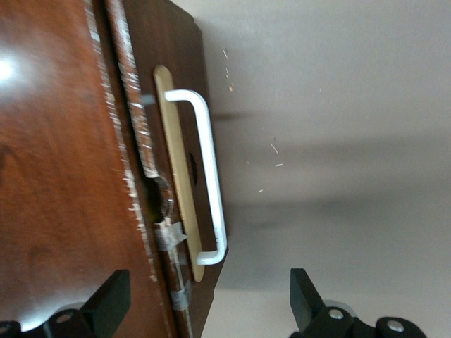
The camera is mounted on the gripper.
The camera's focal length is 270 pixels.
<question>Compute the distance along the gripper's forward axis from the finger tips to the handle near <211, 184>. (in inches)</question>
<answer>3.1 in</answer>
<question>For alignment with the handle near <211, 184>, how much vertical motion in the tool frame does the gripper need (inches)?</question>
<answer>1.8 in up</answer>
